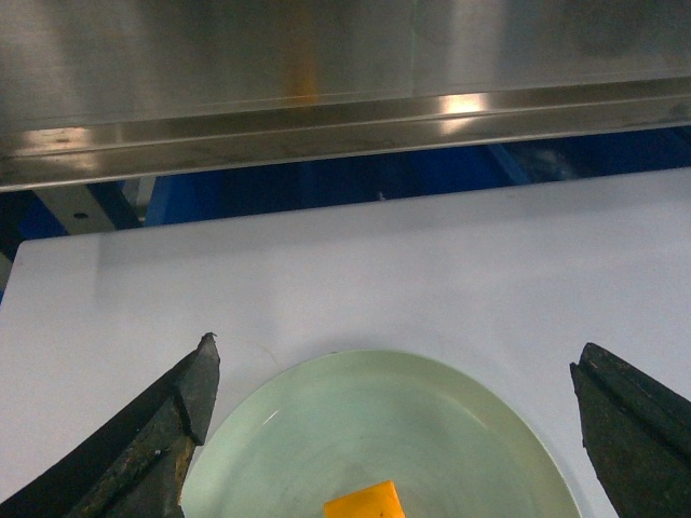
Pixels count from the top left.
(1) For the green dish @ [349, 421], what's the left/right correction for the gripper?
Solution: Left: 1.1 cm.
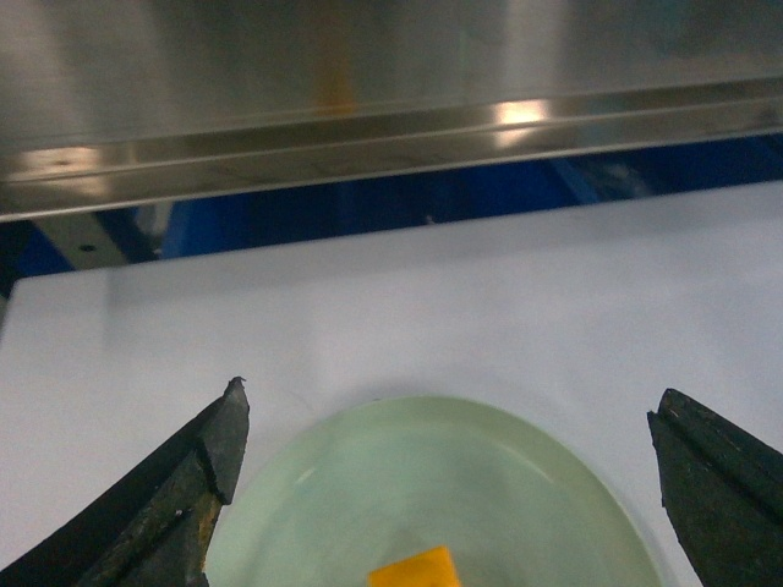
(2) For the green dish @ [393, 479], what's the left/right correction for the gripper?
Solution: Left: 1.2 cm.
